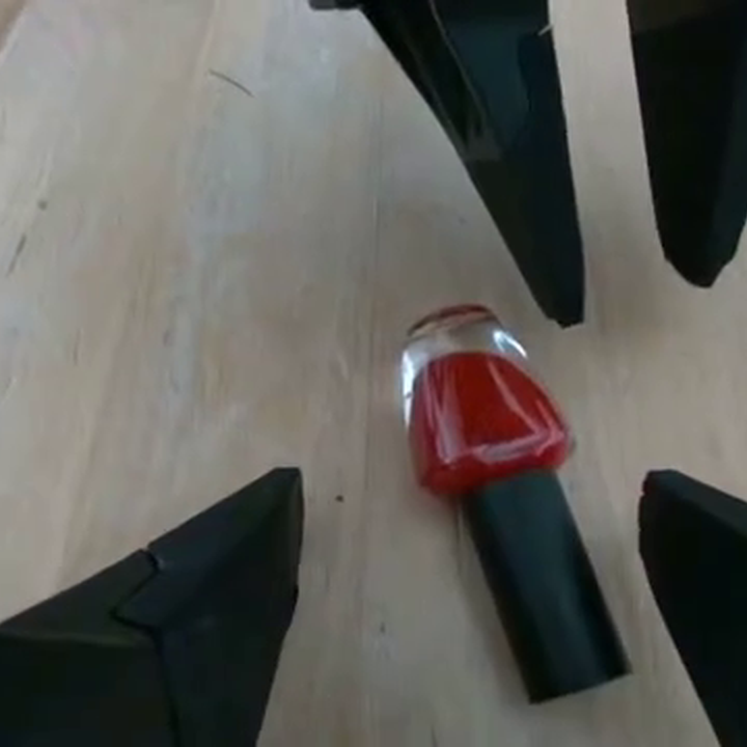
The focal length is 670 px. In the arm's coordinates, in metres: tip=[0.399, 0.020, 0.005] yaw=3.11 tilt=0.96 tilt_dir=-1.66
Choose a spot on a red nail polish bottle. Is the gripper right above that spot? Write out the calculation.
Red nail polish bottle: at (492, 467)
Spot straight below the gripper: (466, 491)
Error right in the image ~ 0.003 m
Error up in the image ~ 0.001 m
Image right, in the arm's axes = (cos(yaw), sin(yaw)) = (cos(3.11), sin(3.11)) = (-1.000, 0.032)
Image up, in the arm's axes = (-sin(yaw), cos(yaw)) = (-0.032, -1.000)
Move = error right * image right + error up * image up = 0.003 * (-1.000, 0.032) + 0.001 * (-0.032, -1.000) = (-0.003, -0.001) m
New position = tip + move = (0.399, 0.020) + (-0.003, -0.001) = (0.396, 0.019) m
Distance to move = sqrt((-0.003)**2 + (-0.001)**2) = 0.003 m
Lined up (within 0.02 m)? 0.003 < 0.02, so yes
